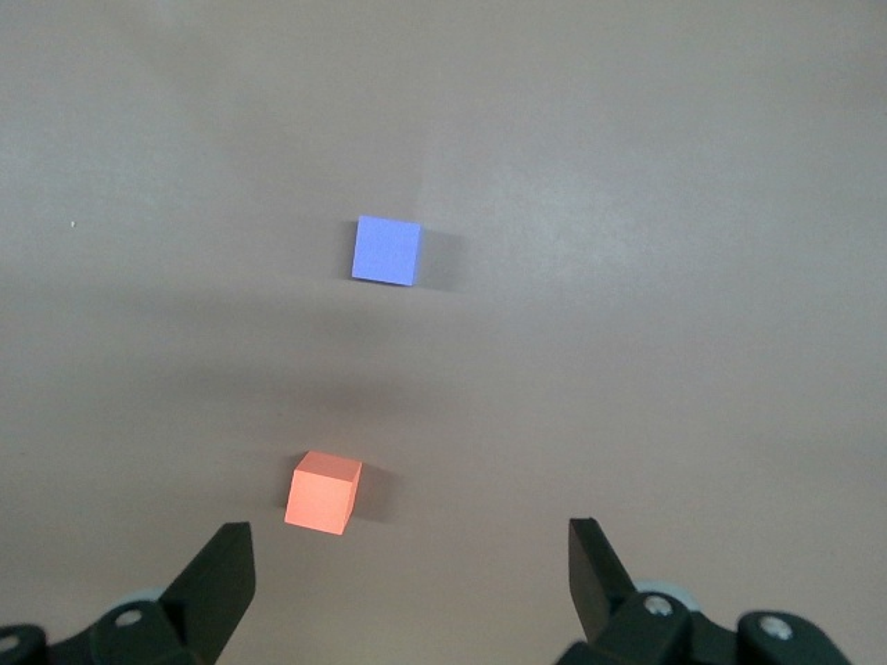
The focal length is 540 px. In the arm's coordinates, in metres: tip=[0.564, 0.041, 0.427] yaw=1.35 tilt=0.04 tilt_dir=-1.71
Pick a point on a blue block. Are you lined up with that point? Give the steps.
Blue block: at (385, 248)
Where the gripper would land: (449, 342)
Gap right in the image ≈ -0.058 m
Gap up in the image ≈ 0.101 m
Image right, in the arm's axes = (cos(yaw), sin(yaw)) = (cos(1.35), sin(1.35)) = (0.219, 0.976)
Image up, in the arm's axes = (-sin(yaw), cos(yaw)) = (-0.976, 0.219)
Move = gap right × image right + gap up × image up = -0.058 × (0.219, 0.976) + 0.101 × (-0.976, 0.219) = (-0.111, -0.034) m
Target = tip + move = (0.564, 0.041) + (-0.111, -0.034) = (0.453, 0.007) m
Length of the move = √((-0.111)² + (-0.034)²) = 0.116 m
Lined up (within 0.02 m)? 0.116 ≥ 0.02, so no
